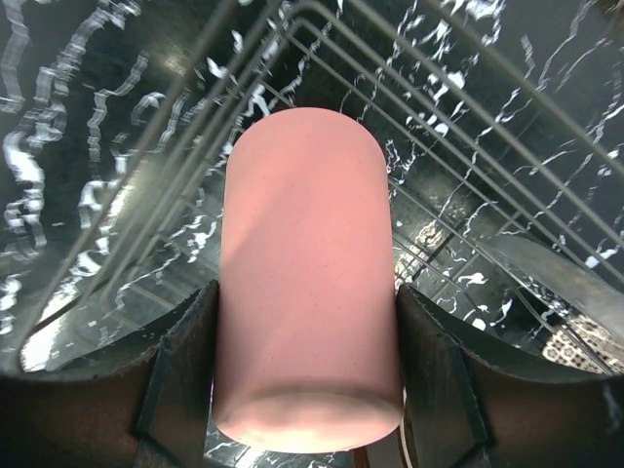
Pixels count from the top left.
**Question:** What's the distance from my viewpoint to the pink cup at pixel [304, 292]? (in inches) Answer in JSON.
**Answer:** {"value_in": 4.5}

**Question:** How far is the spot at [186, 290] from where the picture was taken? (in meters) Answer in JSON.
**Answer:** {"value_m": 0.301}

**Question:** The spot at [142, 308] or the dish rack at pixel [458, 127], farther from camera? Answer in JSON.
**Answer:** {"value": "spot at [142, 308]"}

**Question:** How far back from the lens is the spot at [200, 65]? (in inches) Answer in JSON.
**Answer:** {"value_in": 9.6}

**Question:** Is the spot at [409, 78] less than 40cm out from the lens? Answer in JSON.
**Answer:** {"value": true}

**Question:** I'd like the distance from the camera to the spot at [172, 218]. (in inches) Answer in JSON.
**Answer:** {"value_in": 11.0}

